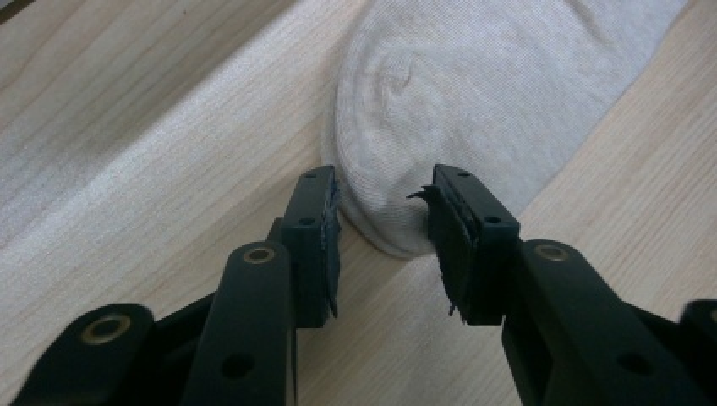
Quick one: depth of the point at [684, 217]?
Roughly 13.3 centimetres.

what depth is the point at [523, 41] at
Roughly 12.5 centimetres from the viewpoint.

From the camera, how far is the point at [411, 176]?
About 10.5 centimetres.

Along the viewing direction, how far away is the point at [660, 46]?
Close to 13.6 centimetres.

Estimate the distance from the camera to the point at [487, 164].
It's roughly 12.0 centimetres from the lens.

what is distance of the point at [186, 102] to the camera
I'd estimate 10.4 centimetres.

